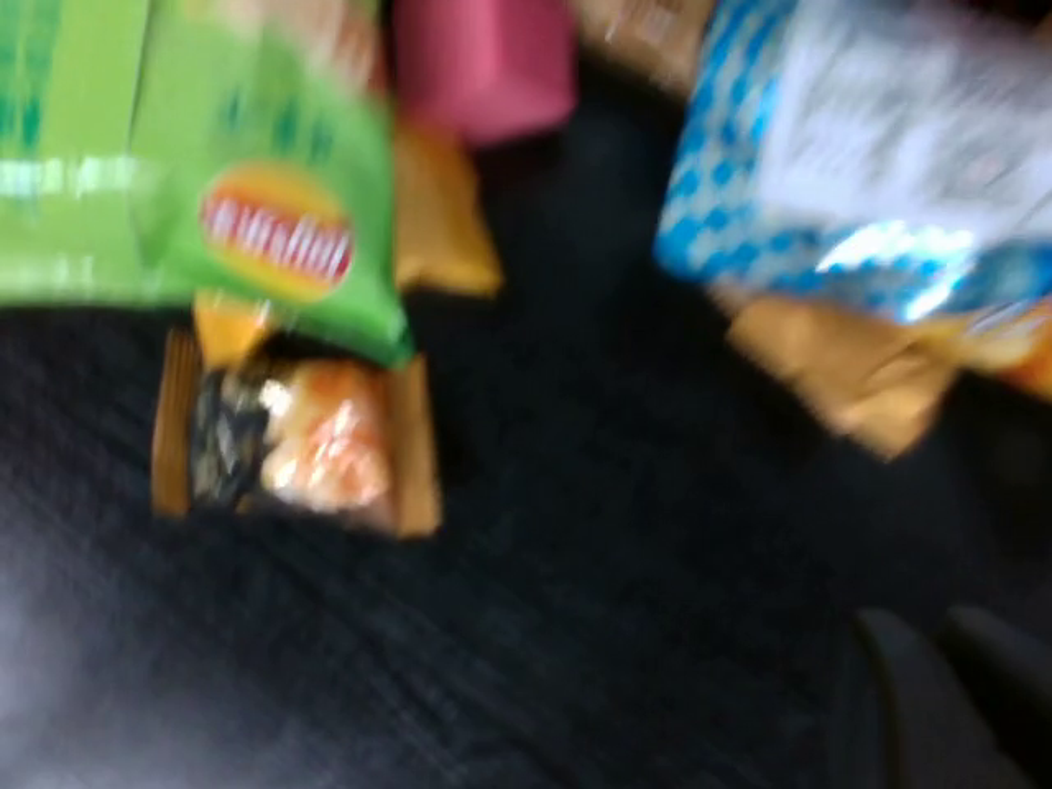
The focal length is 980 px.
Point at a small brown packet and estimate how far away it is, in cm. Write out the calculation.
Location: (316, 436)
Endpoints: (157, 421), (435, 449)
Span in the image = √((435 − 157)² + (449 − 421)²) = 279 px
True span ≈ 8.0 cm
Depth = focal length × true span ÷ span in the image = 980 × 8.0 ÷ 279 = 28.1 cm
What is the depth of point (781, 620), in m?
0.29
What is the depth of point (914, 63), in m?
0.22
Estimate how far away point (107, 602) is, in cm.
28.4
